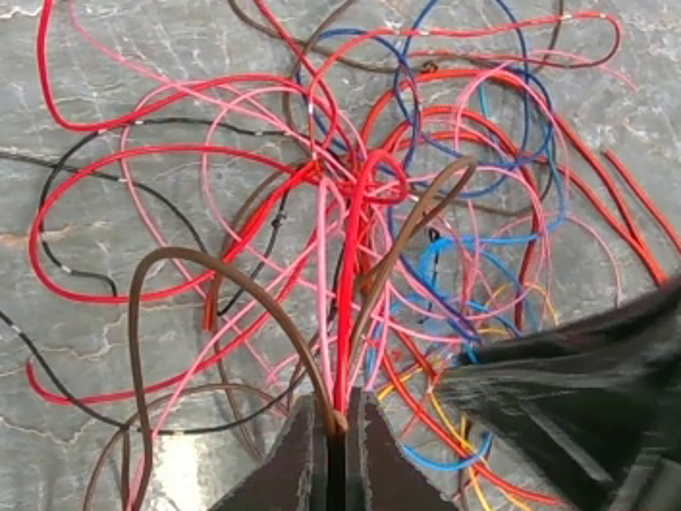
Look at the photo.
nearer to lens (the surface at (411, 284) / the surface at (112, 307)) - The surface at (112, 307).
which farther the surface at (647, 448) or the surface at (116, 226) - The surface at (116, 226).
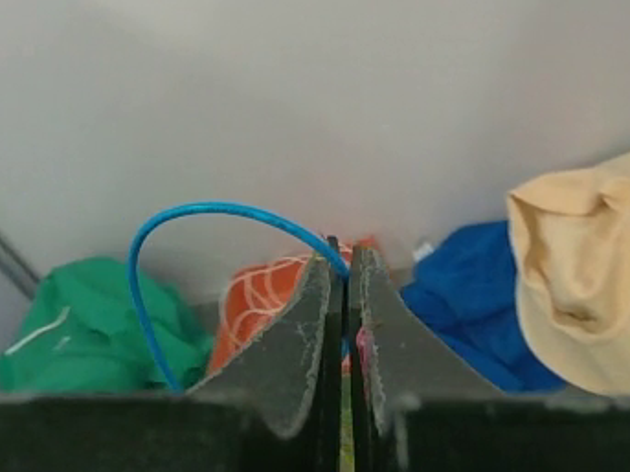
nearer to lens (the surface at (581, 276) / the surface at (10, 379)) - The surface at (581, 276).
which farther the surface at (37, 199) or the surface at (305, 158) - The surface at (37, 199).
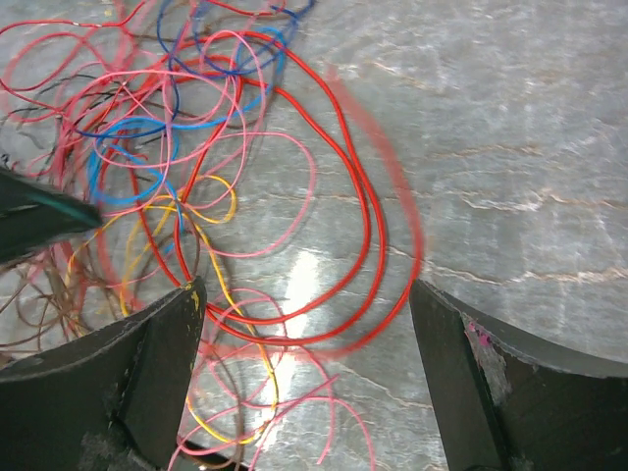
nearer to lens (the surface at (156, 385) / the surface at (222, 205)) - The surface at (156, 385).
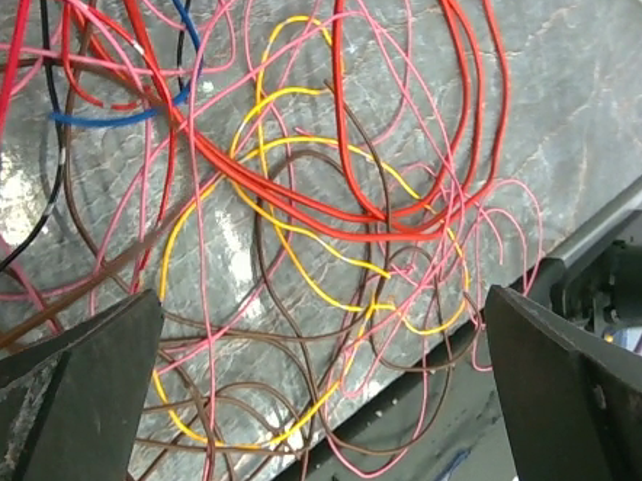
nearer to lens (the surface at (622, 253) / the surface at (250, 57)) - The surface at (250, 57).
